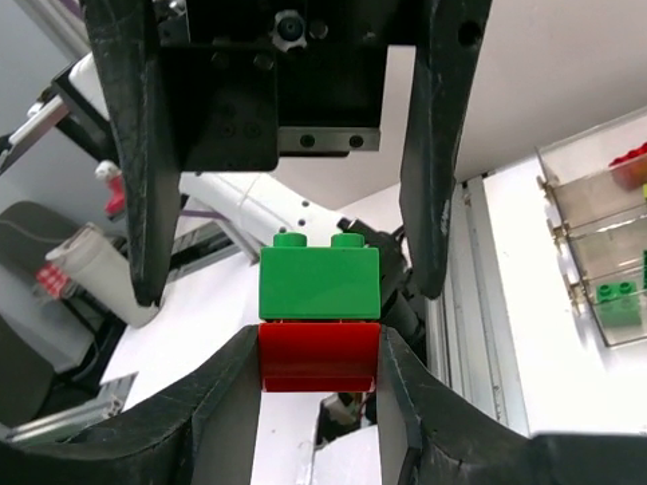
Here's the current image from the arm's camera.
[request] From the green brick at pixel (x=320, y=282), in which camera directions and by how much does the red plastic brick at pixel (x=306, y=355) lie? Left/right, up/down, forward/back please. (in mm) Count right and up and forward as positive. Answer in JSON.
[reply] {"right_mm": -4, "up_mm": -19, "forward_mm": -2}
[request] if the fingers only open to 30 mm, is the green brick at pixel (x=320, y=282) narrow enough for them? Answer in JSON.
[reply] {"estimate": true}
